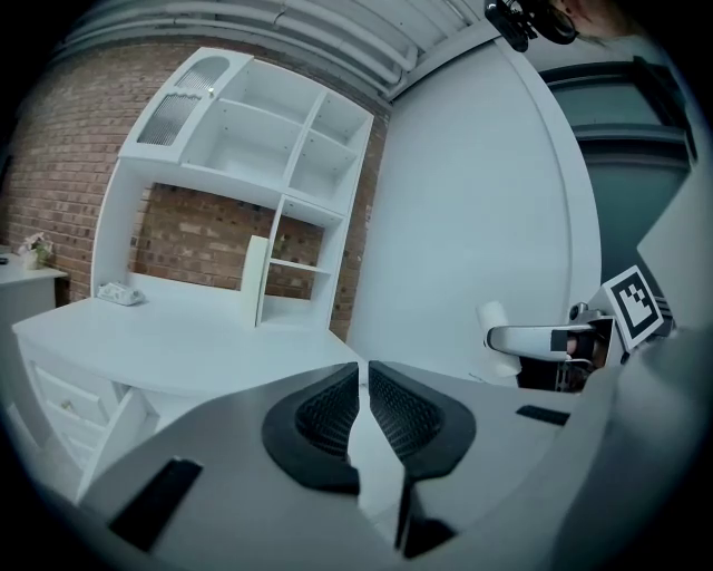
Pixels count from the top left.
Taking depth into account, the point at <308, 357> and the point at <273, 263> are 582 millimeters apart.
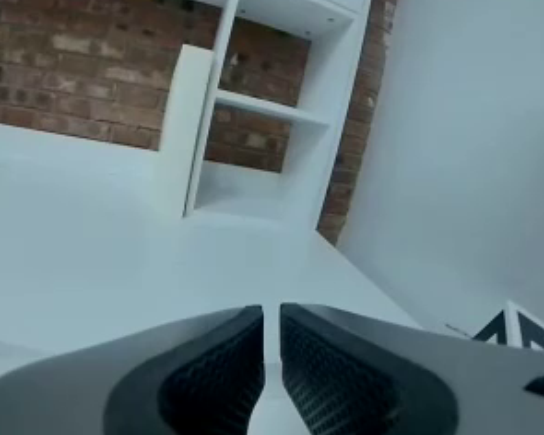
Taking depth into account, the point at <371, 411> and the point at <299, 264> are 407 millimeters apart.
